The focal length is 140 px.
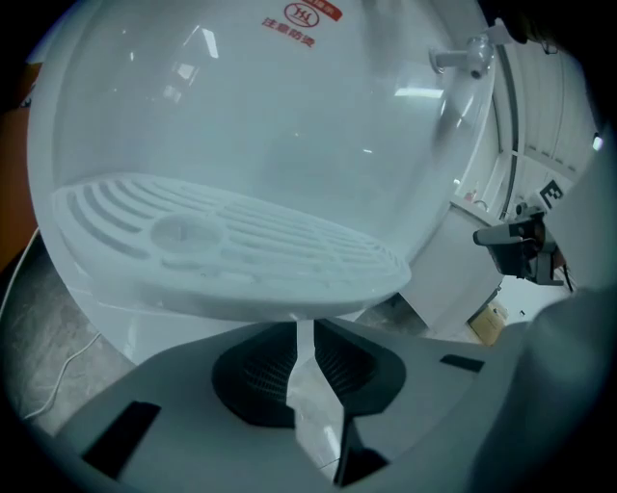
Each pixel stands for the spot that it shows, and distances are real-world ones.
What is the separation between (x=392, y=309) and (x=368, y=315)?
0.29 m

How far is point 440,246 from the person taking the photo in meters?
0.57

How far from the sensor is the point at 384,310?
819 mm

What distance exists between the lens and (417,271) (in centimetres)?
66.6

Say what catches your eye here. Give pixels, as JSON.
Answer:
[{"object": "cabinet door", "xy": [304, 351]}, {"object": "drip tray", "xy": [221, 241]}]

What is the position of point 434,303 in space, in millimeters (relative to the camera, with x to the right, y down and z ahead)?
(673, 309, 597)

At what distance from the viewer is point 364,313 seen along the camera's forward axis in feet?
2.39

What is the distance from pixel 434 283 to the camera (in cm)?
60.3

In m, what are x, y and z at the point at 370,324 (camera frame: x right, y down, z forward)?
(0.333, 0.414, 0.677)

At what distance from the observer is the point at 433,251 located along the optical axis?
599 millimetres

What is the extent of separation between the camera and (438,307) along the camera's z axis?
0.57m

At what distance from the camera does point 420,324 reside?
81.9cm
